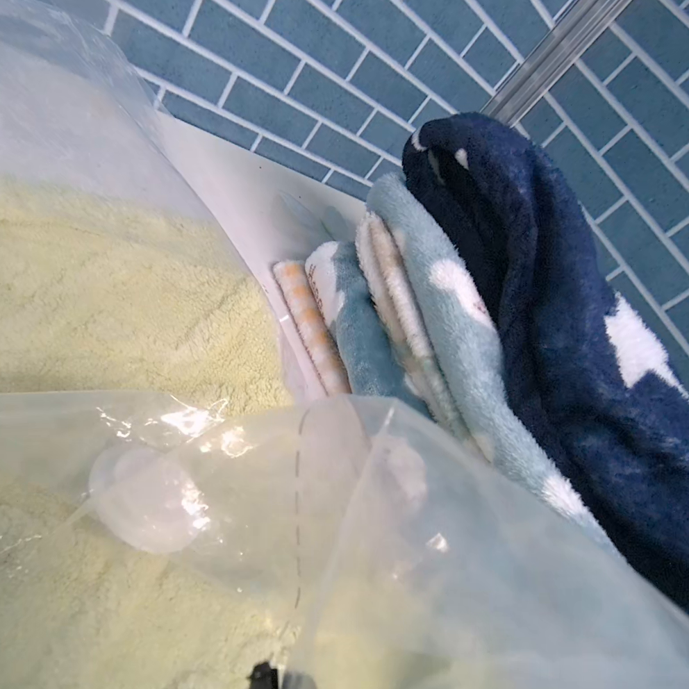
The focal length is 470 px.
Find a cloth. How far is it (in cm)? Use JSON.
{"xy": [597, 396], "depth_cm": 25.5}
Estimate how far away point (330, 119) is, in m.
0.54
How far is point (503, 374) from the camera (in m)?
0.29
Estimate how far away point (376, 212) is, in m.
0.34
